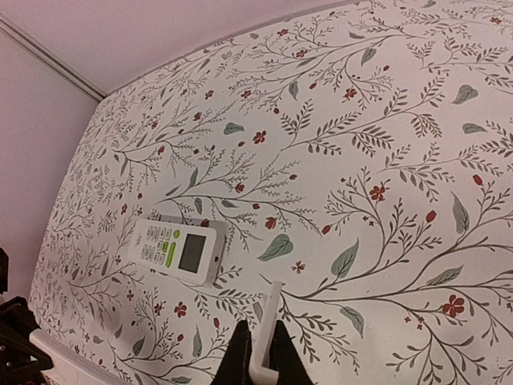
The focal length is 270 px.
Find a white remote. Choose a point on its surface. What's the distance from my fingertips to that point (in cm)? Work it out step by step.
Where the fingertips would meet: pixel (261, 331), depth: about 9.3 cm
White remote: pixel (184, 252), depth: about 26.0 cm
Ahead = object depth - fingertip depth = 26.0 - 9.3 = 16.7 cm
Right of the fingertips: about -7.4 cm
Down from the fingertips: about 0.8 cm
Total distance = sqrt(ahead^2 + right^2 + down^2) = sqrt(16.7^2 + (-7.4)^2 + 0.8^2) = 18.3 cm
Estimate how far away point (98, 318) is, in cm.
31.7
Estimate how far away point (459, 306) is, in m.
0.140
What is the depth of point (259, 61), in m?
0.356
